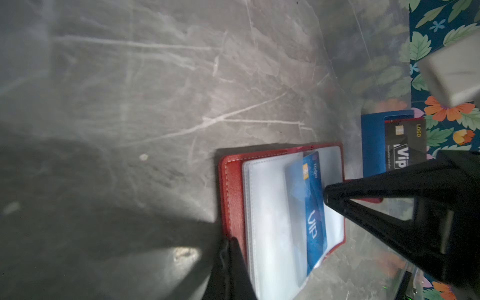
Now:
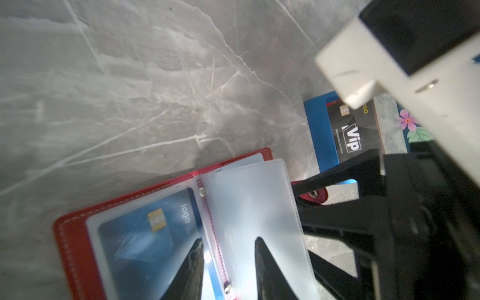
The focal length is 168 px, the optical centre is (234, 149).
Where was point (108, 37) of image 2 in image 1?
[260, 14]
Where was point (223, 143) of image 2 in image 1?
[313, 134]
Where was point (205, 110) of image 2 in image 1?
[306, 101]
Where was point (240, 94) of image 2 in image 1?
[327, 94]
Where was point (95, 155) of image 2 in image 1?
[242, 117]
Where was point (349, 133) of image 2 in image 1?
[399, 152]
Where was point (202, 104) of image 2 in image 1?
[305, 95]
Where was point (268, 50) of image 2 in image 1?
[346, 60]
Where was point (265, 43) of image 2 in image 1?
[345, 54]
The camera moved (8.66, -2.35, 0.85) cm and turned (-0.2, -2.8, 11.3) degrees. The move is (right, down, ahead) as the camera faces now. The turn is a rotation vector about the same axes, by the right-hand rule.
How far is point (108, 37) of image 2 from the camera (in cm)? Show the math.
Match in image 1: (260, 14)
Lens distortion: small, but non-square pixels can throw off triangulation
Depth ~ 10.7 cm
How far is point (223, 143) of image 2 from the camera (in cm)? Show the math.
Match in image 1: (313, 134)
Lens distortion: small
Without the rotation = (313, 134) rotated by (0.2, 2.8, -11.3) degrees = (319, 117)
Disparity in x = 319 - 223 = 96 px
Pixels from centre = 319 - 234 = 85 px
Depth = (focal length * move right - pixels from centre * move ahead) / disparity = (168 * 8.66 - 85 * 0.85) / 96 = (1454.88 - 72.25) / 96 = 1382.63 / 96 = 14.4 cm
